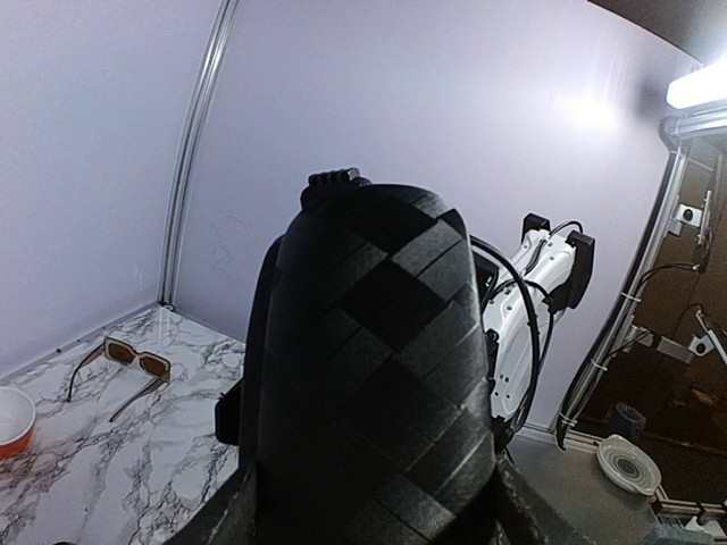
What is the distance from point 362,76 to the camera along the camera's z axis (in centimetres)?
70.0

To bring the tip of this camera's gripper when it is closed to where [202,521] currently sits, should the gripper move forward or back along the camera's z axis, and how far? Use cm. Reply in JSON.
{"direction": "back", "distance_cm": 3.1}

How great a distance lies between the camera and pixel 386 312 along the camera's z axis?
95 millimetres

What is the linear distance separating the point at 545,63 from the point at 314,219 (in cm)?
74.7

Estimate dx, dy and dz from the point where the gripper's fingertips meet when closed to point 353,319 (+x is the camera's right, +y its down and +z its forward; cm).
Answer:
(-0.5, -4.3, 0.2)

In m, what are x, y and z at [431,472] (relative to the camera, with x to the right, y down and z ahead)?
(0.014, 0.044, 0.080)

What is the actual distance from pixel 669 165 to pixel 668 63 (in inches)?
9.05

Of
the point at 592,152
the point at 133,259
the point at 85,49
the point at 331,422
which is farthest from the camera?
the point at 133,259

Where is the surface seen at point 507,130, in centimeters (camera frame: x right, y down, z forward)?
(26.3, -29.0, 67.2)

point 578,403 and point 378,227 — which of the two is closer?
point 378,227

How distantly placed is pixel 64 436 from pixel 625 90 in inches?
45.21

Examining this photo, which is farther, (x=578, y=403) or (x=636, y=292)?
(x=578, y=403)

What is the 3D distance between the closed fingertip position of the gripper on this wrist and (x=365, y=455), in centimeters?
1.7

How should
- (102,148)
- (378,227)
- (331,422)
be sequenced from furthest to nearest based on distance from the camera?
(102,148) → (378,227) → (331,422)

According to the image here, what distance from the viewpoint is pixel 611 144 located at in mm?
632

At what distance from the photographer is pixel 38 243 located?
0.473m

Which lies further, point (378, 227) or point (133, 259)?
point (133, 259)

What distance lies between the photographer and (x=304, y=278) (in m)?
0.105

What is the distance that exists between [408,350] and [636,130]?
811 mm

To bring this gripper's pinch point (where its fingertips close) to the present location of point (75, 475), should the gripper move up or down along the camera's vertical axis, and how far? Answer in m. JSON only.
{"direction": "down", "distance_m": 0.198}

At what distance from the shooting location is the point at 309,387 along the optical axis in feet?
0.296

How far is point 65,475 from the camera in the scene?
34.1 centimetres

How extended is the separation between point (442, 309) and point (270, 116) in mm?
785

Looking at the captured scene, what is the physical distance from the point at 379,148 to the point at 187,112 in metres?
0.456

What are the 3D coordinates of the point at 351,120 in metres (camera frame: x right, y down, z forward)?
(-0.039, -0.320, 0.727)

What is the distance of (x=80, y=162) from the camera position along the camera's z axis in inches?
20.24

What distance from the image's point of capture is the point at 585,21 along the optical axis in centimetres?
57.7
